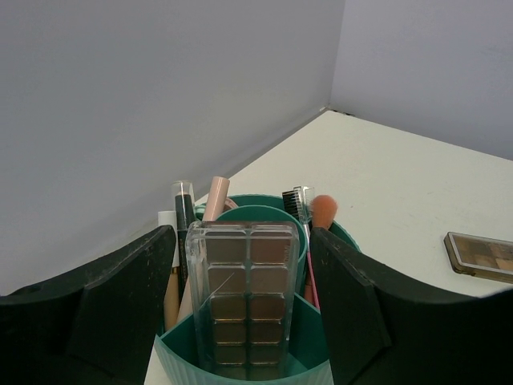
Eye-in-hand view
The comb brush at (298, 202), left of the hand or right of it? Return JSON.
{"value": "right"}
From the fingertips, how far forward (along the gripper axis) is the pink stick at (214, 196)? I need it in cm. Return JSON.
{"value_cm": 6.3}
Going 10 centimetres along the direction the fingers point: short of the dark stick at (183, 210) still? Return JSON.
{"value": false}
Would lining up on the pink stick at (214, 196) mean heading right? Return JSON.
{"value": false}
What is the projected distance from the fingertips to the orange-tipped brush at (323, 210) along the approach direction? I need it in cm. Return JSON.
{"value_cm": 5.9}
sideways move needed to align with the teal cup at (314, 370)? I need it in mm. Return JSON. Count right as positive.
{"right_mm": 37}
